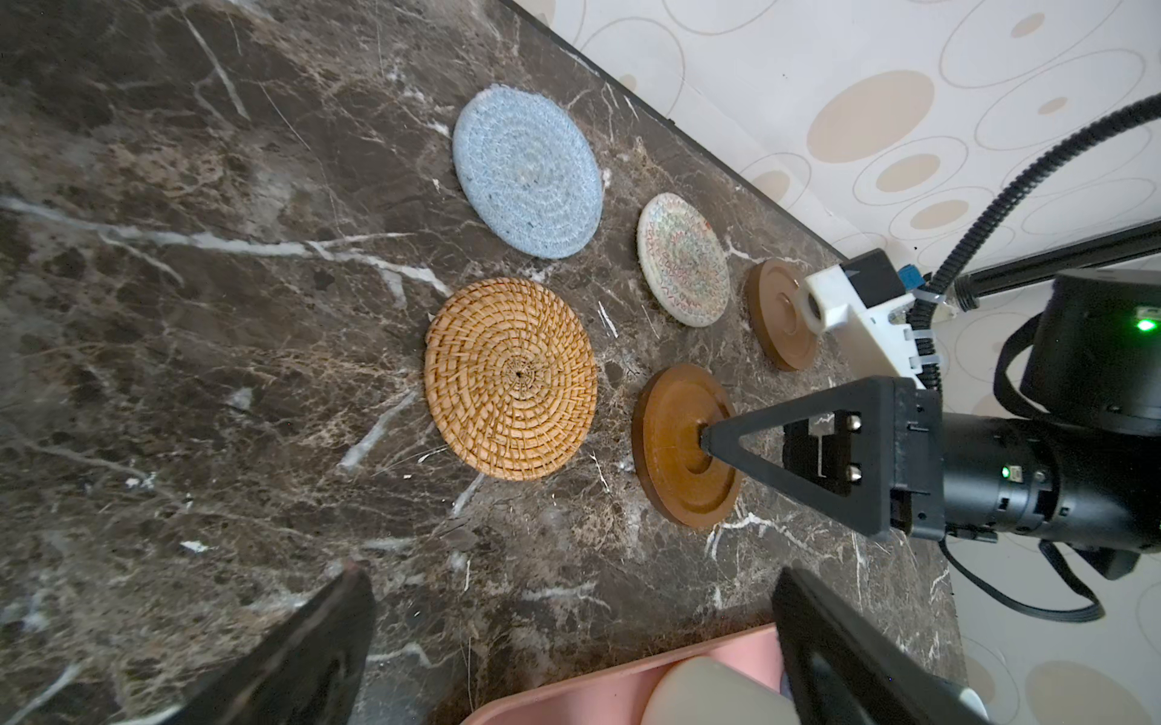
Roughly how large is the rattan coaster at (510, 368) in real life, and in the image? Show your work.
Real size ≈ 10.4 cm
Edge pixels: (510, 278), (510, 480)
Size in pixels = 480 − 278 = 202 px
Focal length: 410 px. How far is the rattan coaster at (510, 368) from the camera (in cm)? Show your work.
Depth = focal length × real size / size in pixels = 410 × 10.4 / 202 = 21.1 cm
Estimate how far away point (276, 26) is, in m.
0.191
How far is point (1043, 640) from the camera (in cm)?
54.1
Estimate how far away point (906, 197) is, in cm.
50.6
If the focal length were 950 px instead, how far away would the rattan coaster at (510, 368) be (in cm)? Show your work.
Depth = focal length × real size / size in pixels = 950 × 10.4 / 202 = 48.9 cm
